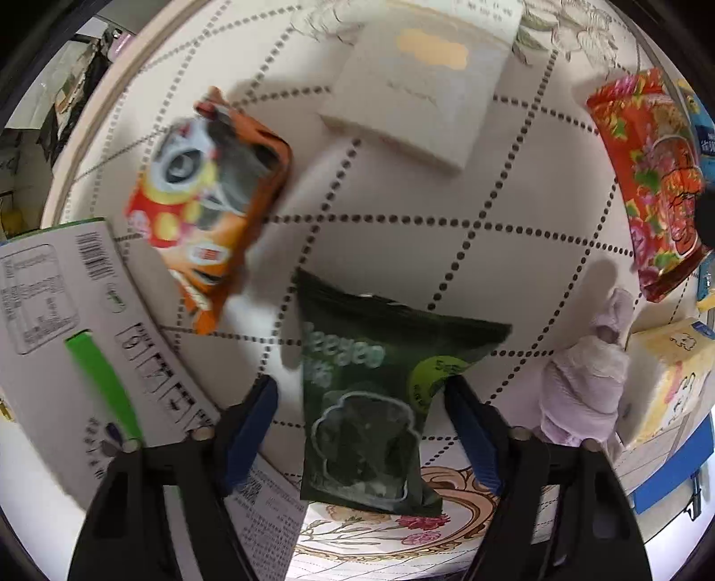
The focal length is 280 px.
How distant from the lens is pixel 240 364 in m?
0.118

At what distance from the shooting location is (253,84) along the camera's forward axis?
0.074 metres

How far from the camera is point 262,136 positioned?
0.073 meters

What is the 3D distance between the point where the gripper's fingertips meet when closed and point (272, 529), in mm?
166

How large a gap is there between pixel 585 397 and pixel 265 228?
0.532 ft

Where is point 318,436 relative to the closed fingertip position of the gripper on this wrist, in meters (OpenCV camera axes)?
(-0.017, 0.021, -0.025)

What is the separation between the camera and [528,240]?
0.271 feet

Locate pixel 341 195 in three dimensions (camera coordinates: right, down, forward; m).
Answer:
(-0.006, -0.036, 0.087)

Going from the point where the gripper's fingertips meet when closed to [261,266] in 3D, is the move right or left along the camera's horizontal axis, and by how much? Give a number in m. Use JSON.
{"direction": "left", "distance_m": 0.037}

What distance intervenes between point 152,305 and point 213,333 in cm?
4.5

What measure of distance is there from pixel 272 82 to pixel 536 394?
174mm

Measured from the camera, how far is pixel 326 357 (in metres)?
0.097

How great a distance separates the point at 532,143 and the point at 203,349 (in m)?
0.167

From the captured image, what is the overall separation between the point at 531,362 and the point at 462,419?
4.2 centimetres

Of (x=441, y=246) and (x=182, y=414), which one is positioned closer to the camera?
(x=441, y=246)

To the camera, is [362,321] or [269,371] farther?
[269,371]

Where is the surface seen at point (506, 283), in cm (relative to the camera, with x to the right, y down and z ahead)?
(5.3, -0.7, 8.9)

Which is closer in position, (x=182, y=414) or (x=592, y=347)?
(x=592, y=347)

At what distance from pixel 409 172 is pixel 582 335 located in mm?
101

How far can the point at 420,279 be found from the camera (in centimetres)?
9.3

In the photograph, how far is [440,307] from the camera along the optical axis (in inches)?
3.78

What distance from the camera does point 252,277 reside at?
10.2 cm

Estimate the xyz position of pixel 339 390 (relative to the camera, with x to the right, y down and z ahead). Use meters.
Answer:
(-0.007, 0.032, 0.096)

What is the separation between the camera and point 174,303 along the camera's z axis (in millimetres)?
112

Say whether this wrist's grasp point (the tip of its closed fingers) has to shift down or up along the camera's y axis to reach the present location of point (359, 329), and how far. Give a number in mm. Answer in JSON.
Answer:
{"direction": "up", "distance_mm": 26}
